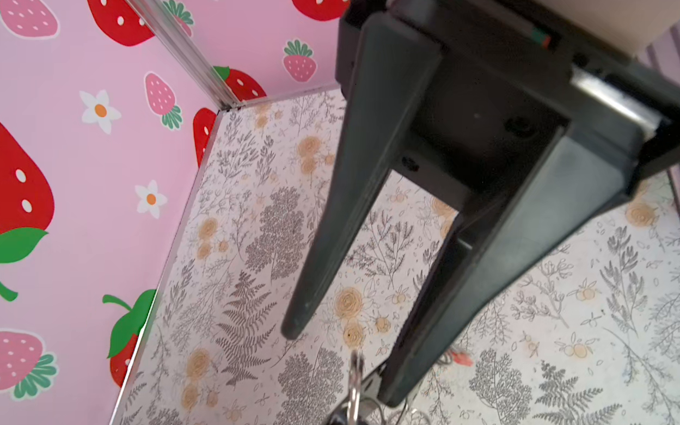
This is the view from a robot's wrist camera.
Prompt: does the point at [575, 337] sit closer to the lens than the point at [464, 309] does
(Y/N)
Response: N.

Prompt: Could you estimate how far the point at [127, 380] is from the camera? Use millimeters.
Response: 570

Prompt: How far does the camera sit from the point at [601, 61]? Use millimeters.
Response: 89

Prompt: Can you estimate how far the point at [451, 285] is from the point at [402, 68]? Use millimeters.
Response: 53

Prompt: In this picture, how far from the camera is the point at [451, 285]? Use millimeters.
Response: 93

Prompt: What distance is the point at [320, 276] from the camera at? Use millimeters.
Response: 101

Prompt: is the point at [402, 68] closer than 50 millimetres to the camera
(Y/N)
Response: N.

